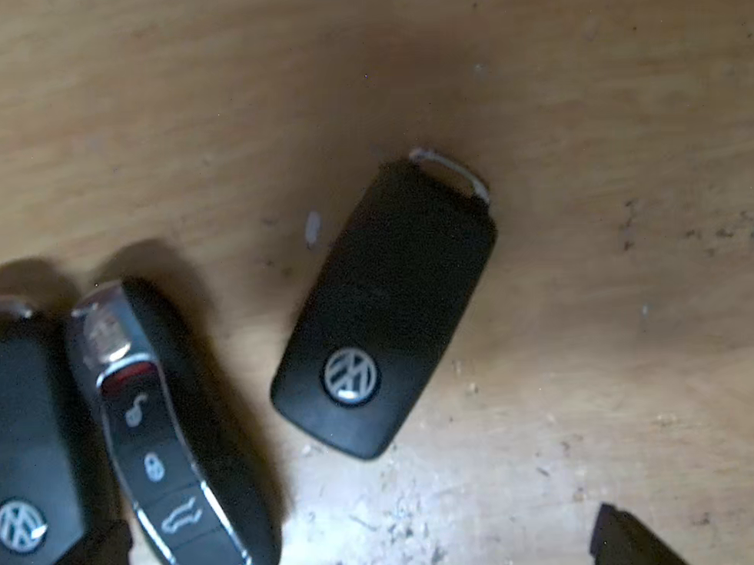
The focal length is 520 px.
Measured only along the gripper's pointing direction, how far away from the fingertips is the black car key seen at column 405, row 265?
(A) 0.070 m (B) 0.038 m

B

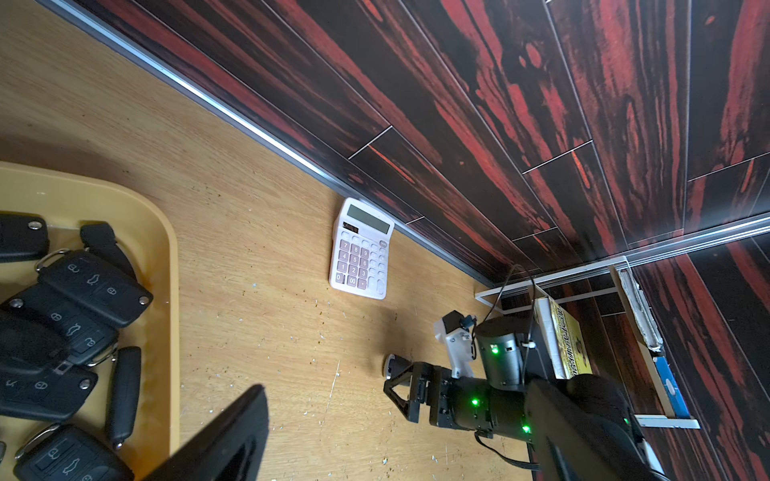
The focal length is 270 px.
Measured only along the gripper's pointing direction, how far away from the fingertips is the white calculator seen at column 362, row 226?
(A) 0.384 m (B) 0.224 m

A

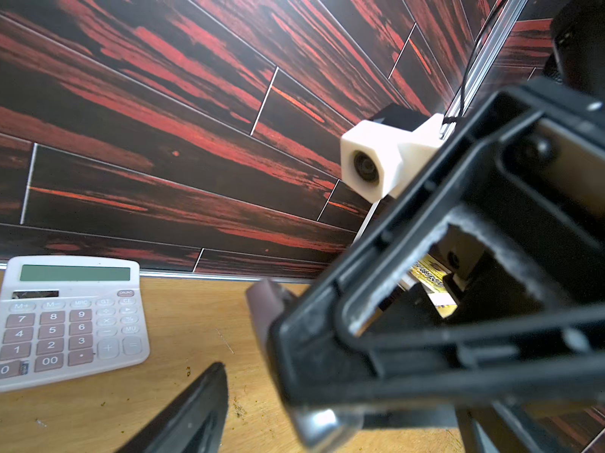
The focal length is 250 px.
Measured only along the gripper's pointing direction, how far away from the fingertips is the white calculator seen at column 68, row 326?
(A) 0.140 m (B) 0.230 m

A

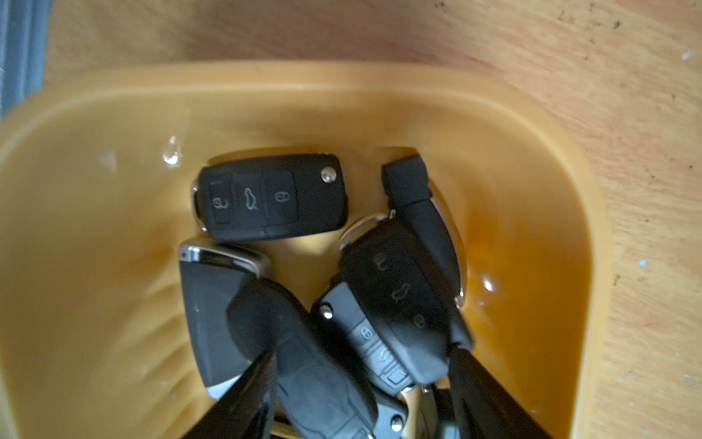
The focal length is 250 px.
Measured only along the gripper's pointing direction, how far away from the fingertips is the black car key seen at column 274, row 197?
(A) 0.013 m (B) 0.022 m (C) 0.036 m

C

